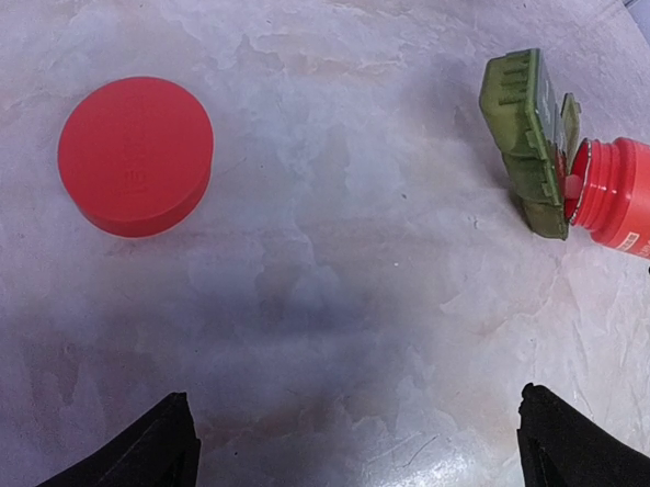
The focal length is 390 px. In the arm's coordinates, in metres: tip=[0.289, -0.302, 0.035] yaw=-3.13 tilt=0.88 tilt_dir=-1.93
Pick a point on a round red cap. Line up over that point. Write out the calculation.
Round red cap: at (137, 142)
Going straight down, the gripper lands at: (321, 405)
Error right in the picture ≈ -0.067 m
Error up in the picture ≈ 0.076 m
Picture right, in the arm's axes = (cos(yaw), sin(yaw)) = (cos(-3.13), sin(-3.13)) = (-1.000, -0.012)
Picture up, in the arm's axes = (-sin(yaw), cos(yaw)) = (0.012, -1.000)
Move = error right × picture right + error up × picture up = -0.067 × (-1.000, -0.012) + 0.076 × (0.012, -1.000) = (0.068, -0.075) m
Target = tip + move = (0.289, -0.302) + (0.068, -0.075) = (0.357, -0.377) m
Distance to move = √(0.068² + (-0.075)²) = 0.101 m
Already lined up (within 0.02 m)? 0.101 ≥ 0.02, so no
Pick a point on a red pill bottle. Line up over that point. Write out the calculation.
Red pill bottle: at (631, 191)
Going straight down, the gripper lands at: (321, 405)
Error right in the picture ≈ 0.108 m
Error up in the picture ≈ 0.071 m
Picture right, in the arm's axes = (cos(yaw), sin(yaw)) = (cos(-3.13), sin(-3.13)) = (-1.000, -0.012)
Picture up, in the arm's axes = (-sin(yaw), cos(yaw)) = (0.012, -1.000)
Move = error right × picture right + error up × picture up = 0.108 × (-1.000, -0.012) + 0.071 × (0.012, -1.000) = (-0.107, -0.072) m
Target = tip + move = (0.289, -0.302) + (-0.107, -0.072) = (0.182, -0.374) m
Distance to move = √((-0.107)² + (-0.072)²) = 0.129 m
Already lined up (within 0.02 m)? 0.129 ≥ 0.02, so no
